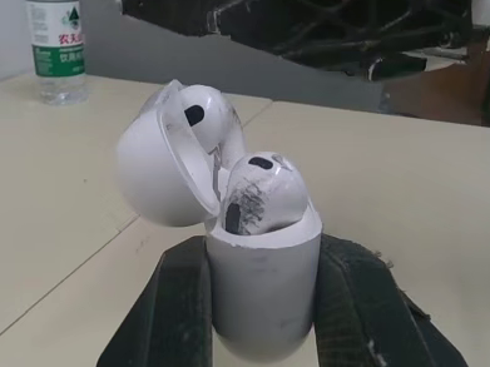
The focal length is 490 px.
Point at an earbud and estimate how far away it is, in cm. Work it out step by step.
Position in the image: (266, 199)
Edges: (227, 194), (307, 194)
Span in pixels = 307 − 227 = 80 px
Real span ≈ 1.3 cm
Depth = focal length × real span ÷ span in pixels = 490 × 1.3 ÷ 80 = 8.0 cm
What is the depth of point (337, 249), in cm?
8.4
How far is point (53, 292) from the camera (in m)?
0.29
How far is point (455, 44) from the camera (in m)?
0.13
